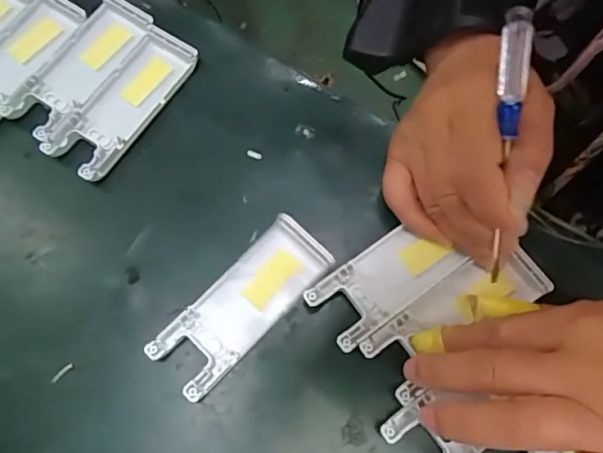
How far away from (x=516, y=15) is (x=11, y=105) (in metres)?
0.282

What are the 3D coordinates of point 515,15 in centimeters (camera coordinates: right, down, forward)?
(8.9, -8.8, 21.6)

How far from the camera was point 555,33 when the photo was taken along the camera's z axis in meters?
0.468

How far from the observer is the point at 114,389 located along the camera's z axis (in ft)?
0.871

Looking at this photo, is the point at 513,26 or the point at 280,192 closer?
the point at 513,26

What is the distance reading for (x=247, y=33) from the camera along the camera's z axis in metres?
1.234

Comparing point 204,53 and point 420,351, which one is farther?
point 204,53

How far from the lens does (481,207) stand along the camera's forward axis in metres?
0.243

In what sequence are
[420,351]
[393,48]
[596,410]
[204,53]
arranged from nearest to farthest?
[596,410] < [420,351] < [393,48] < [204,53]

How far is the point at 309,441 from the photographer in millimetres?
263

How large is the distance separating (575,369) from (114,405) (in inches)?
8.65

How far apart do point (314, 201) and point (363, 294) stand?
63mm

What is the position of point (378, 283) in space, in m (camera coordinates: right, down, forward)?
(0.043, 0.032, 0.287)

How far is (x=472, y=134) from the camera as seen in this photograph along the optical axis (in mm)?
237

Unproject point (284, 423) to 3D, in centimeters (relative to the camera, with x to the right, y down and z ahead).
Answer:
(-0.9, 10.3, 26.4)

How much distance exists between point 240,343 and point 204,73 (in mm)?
171

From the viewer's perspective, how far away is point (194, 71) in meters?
0.323

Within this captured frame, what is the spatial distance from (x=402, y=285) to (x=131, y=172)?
6.78 inches

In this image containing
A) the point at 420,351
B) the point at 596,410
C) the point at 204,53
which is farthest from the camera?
the point at 204,53

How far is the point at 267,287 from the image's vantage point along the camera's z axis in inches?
11.13

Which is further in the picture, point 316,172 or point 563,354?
point 316,172

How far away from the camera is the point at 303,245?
28.8cm
